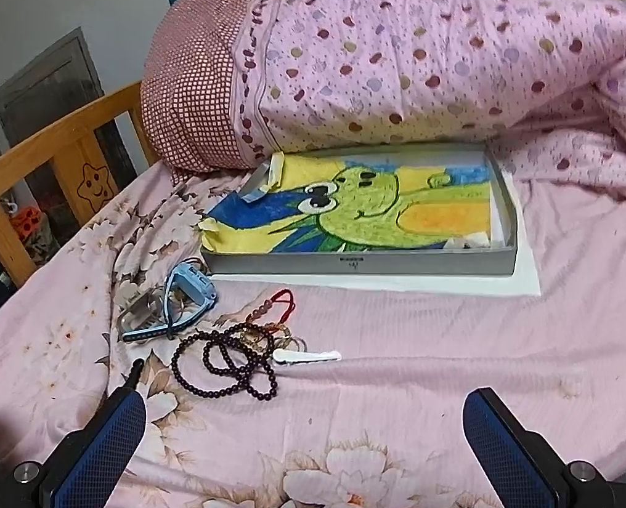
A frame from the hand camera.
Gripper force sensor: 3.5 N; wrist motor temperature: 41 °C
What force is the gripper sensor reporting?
The gripper force sensor reports 3.5 N.
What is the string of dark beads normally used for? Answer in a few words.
Wearing as jewelry or counting prayers.
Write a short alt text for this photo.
A bright cartoon drawing in a shallow box rests on a pink floral bed beside beads and small trinkets.
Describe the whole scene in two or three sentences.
A bed is covered with a pink floral sheet, with patterned pink bedding piled at the back and a wooden rail on the left. A colorful picture of a green cartoon creature lies in a shallow grey box, with beads and other small items in front of it. Two dark gripper fingers reach in from the bottom corners.
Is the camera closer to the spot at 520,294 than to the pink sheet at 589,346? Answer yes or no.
no
